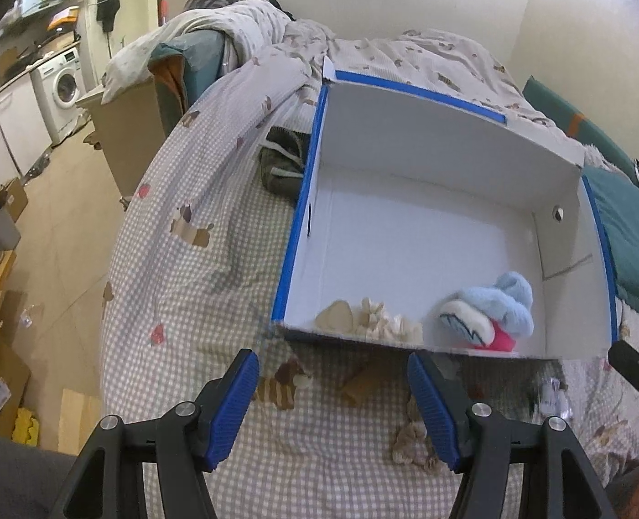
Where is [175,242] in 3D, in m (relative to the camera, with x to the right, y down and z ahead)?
(-0.169, -0.022, 0.298)

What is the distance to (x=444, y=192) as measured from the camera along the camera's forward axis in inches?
13.08

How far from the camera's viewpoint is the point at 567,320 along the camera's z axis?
0.775 feet

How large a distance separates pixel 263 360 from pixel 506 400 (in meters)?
0.256

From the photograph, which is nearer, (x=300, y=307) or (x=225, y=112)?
(x=300, y=307)

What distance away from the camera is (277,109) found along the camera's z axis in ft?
1.584

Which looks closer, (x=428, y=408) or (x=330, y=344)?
(x=428, y=408)

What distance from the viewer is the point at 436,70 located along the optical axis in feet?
2.822

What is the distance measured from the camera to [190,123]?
0.370 m

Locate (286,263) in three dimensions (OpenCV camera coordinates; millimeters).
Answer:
(-20, 3, 169)

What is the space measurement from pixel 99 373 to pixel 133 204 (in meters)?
0.225

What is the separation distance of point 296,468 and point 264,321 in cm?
13.6

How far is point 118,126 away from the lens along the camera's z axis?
0.577 metres

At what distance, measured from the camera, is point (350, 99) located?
244mm

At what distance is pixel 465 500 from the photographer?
0.037 meters

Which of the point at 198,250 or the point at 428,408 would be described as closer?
the point at 428,408

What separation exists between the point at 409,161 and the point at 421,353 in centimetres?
26.6

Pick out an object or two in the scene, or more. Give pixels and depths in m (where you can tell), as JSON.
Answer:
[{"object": "floor", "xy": [58, 223]}, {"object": "dark green garment", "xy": [284, 164], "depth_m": 0.374}, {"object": "white cardboard box", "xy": [427, 123], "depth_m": 0.253}, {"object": "beige scrunchie", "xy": [411, 438], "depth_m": 0.189}, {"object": "rumpled duvet", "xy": [381, 55], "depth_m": 0.870}]
